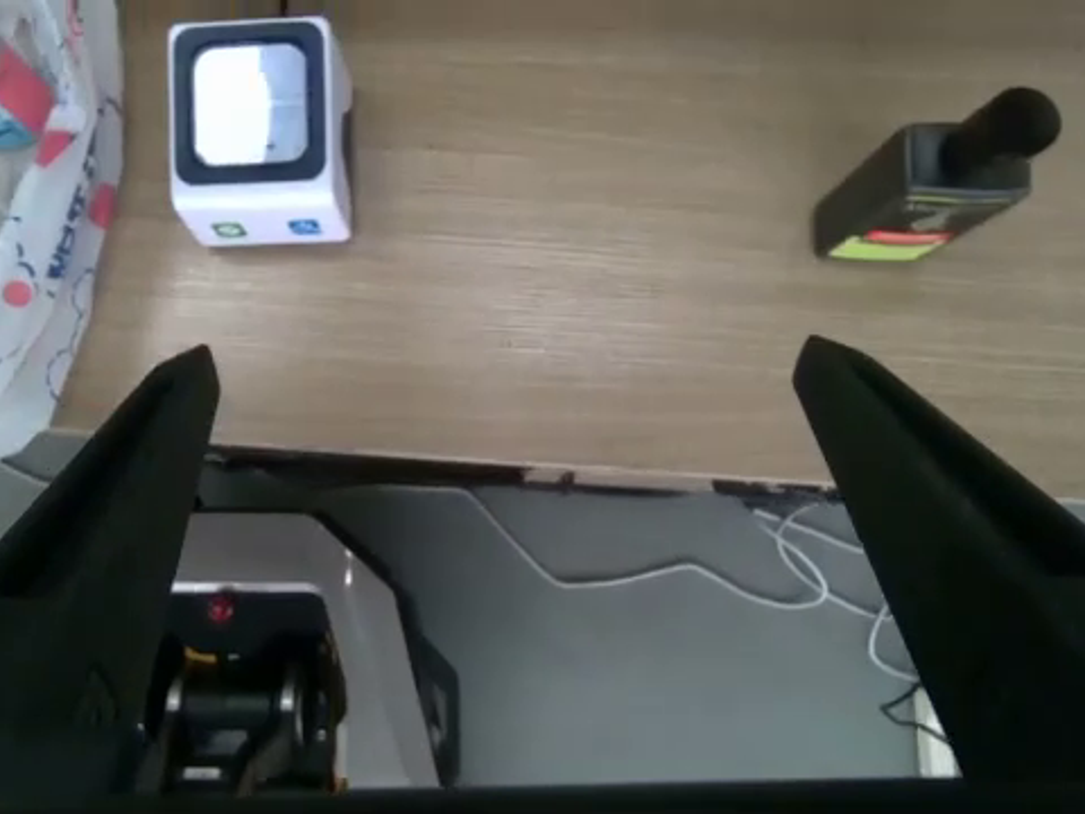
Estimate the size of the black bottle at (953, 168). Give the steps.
Real size ≈ 13.3 cm
Opposite edges: (815, 246), (1057, 110)
Apparent size = sqrt((1057 - 815)^2 + (246 - 110)^2) = 278 px
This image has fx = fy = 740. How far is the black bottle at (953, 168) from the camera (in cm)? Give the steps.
Depth = focal length * real size / apparent size = 740 * 13.3 / 278 = 35.4 cm
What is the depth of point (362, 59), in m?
0.473
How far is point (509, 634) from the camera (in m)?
1.135
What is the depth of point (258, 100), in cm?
40.6
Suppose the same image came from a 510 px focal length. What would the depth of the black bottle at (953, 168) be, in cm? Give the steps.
Depth = focal length * real size / apparent size = 510 * 13.3 / 278 = 24.4 cm
